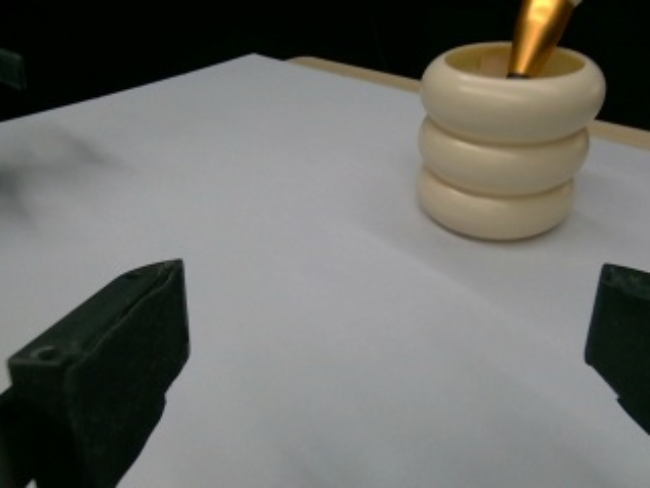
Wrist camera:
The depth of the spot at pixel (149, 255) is 29.4 centimetres.
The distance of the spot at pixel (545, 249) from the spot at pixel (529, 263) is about 1.9 centimetres.
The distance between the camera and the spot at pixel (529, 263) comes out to 25.3 centimetres.
